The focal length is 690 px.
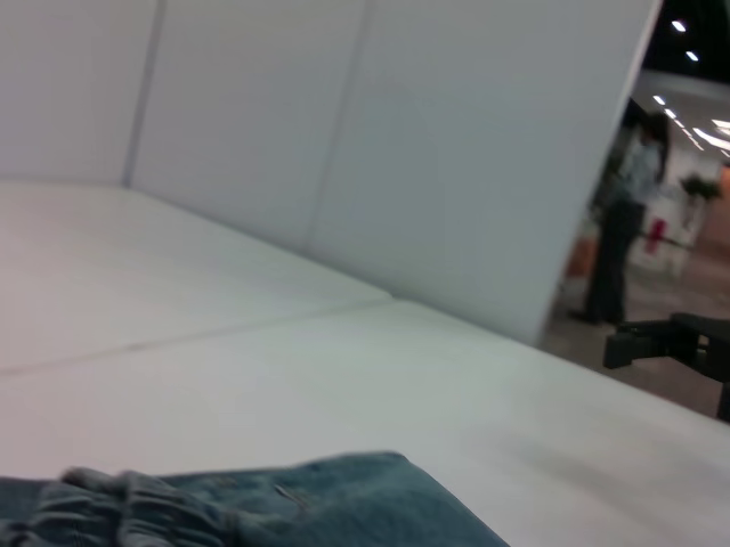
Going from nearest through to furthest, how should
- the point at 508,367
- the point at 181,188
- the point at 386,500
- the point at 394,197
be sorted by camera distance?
the point at 386,500
the point at 508,367
the point at 394,197
the point at 181,188

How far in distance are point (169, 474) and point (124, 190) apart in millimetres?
907

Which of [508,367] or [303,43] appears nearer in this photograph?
[508,367]

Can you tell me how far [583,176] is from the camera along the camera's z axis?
2.849 feet

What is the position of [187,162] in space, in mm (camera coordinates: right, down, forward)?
(-289, -196, 1186)

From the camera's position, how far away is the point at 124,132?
3.969 ft

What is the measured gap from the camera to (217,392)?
53.4 centimetres

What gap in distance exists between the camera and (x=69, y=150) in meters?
1.14

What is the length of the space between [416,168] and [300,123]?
0.687ft

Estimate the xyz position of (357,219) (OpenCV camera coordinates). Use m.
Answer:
(0.000, -0.087, 1.032)

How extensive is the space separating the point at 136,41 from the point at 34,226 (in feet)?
1.43

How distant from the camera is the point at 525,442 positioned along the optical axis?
59.1cm

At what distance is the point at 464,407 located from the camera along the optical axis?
2.087 ft

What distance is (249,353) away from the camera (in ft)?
2.06

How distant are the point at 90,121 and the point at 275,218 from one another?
348mm

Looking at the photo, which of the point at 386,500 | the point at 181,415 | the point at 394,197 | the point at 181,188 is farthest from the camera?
the point at 181,188

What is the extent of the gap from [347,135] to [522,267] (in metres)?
0.32

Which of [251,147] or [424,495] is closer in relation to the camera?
[424,495]

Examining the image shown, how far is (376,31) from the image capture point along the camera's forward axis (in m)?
0.99

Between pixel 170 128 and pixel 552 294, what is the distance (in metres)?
0.70

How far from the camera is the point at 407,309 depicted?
0.93 m

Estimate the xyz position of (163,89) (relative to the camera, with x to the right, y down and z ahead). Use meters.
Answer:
(-0.329, -0.320, 1.189)
